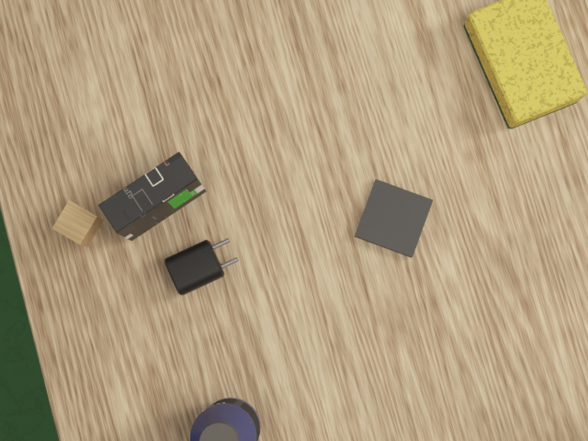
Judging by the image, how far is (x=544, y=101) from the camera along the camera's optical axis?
87.7cm

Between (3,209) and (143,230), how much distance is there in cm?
13.5

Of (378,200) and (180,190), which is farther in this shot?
(378,200)

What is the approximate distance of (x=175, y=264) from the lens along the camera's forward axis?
2.869 feet

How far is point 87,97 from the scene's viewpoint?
918 mm

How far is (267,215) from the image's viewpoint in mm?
903

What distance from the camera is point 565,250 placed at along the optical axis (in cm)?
89.6

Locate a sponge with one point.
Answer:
[524, 59]

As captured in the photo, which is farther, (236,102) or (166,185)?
(236,102)

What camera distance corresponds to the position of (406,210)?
89.3 centimetres

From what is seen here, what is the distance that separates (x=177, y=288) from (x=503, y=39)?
0.367 meters

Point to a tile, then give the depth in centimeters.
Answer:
(393,218), 89.2 centimeters

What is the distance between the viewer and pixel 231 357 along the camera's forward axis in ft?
2.917

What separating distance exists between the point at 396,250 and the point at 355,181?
0.075 m

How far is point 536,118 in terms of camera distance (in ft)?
2.974

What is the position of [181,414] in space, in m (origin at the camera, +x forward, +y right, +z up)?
(0.884, -0.101, -0.175)

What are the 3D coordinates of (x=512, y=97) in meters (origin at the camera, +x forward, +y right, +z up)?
(0.878, 0.195, 0.110)

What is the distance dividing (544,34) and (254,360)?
393 mm

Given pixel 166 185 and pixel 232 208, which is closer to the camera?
pixel 166 185
